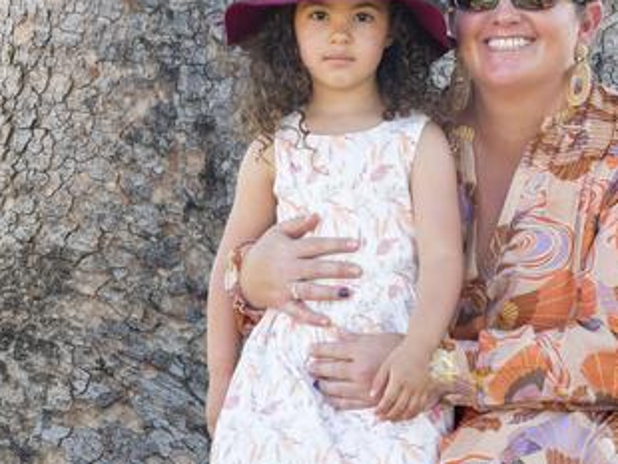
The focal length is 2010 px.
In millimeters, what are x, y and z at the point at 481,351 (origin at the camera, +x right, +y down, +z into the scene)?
(306, 212, 3563)

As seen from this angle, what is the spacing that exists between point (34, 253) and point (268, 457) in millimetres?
1024

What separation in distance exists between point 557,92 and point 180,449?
1.16m

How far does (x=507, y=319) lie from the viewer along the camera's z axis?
3.70 metres

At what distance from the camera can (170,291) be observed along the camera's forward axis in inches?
171

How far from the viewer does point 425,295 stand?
3572 millimetres

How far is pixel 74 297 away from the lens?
4.36m

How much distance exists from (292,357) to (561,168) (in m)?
0.61

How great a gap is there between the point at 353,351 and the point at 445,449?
0.24 metres

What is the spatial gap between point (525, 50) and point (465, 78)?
23 cm

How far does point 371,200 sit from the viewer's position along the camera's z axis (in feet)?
12.0

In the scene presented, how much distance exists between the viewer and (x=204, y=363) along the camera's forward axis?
14.2 ft

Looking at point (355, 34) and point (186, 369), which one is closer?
point (355, 34)

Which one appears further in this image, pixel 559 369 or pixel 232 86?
pixel 232 86

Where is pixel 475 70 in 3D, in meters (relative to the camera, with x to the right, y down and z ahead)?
(0.31, -0.30, 3.73)

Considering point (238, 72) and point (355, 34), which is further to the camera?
point (238, 72)

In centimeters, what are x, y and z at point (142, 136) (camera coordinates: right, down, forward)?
(-36, -21, 438)

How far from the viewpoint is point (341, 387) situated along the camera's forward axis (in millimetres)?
3570

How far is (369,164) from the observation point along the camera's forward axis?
12.0 ft

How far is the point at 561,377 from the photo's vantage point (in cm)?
353

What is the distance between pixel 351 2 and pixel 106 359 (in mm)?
1095
